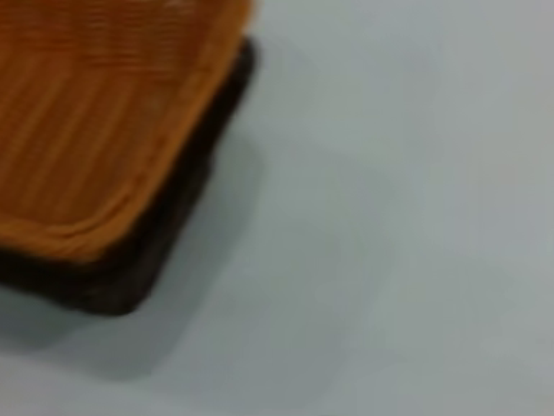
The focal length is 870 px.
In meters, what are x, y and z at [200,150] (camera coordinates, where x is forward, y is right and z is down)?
(0.479, -0.042, -0.032)

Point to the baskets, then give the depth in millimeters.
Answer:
(16,105), 564 millimeters

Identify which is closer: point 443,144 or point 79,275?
point 79,275

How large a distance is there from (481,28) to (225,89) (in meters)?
0.261

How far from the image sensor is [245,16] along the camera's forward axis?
472 mm

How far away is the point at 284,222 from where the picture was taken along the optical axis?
568 mm

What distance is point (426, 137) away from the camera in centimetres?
60.7

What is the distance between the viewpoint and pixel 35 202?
1.717ft

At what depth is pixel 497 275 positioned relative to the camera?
54.4cm

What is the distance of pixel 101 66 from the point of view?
1.879 feet

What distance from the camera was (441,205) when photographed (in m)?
0.575

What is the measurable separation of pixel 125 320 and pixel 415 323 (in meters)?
0.175

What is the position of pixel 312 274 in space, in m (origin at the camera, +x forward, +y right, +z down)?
(0.546, 0.022, 0.041)

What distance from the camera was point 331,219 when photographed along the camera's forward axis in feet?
1.868

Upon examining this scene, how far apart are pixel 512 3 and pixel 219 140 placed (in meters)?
0.304

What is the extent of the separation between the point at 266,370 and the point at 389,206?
14.1 cm
